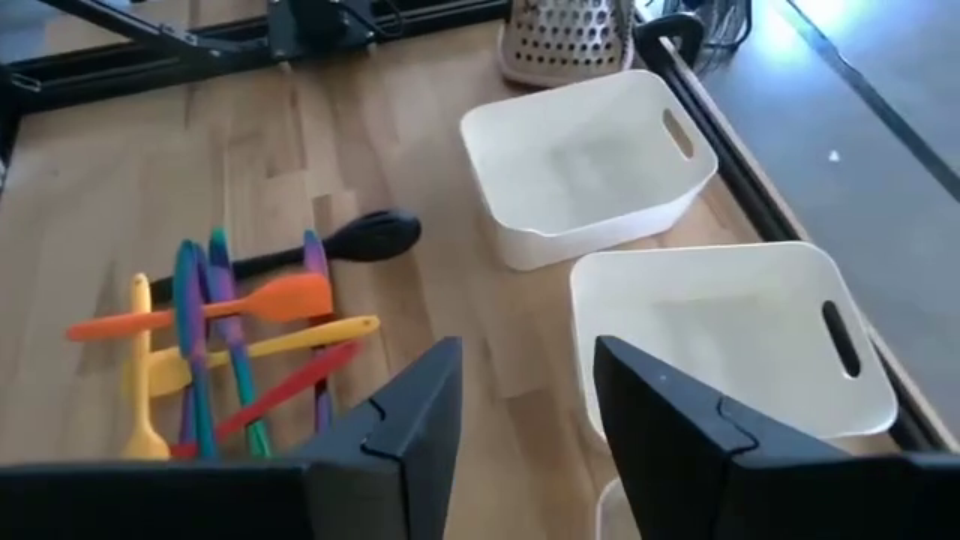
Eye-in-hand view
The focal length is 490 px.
- how much the gripper must go left-right, up-down and front-back for touching the slim utensil at pixel (332, 360)?
(1) right 5 in, up 6 in, forward 9 in
(2) left 5 in, up 6 in, forward 9 in
(3) right 5 in, down 6 in, forward 9 in
(4) left 5 in, down 6 in, forward 9 in
- (4)
- Approach-axis distance from fingertips to the orange spatula at pixel (291, 299), please.
(1) 7 in
(2) 11 in
- (2)
- From the wrist camera, does the orange spatula at pixel (291, 299) show up left or right of the gripper?
(1) left
(2) right
- (1)
